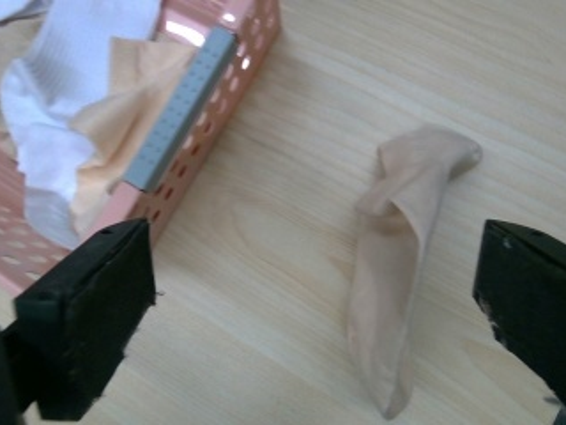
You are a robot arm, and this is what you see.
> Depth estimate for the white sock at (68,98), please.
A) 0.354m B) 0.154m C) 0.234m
C) 0.234m
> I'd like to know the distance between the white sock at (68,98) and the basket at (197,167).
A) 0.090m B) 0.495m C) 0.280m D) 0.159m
A) 0.090m
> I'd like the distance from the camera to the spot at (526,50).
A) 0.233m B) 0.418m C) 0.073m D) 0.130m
A) 0.233m
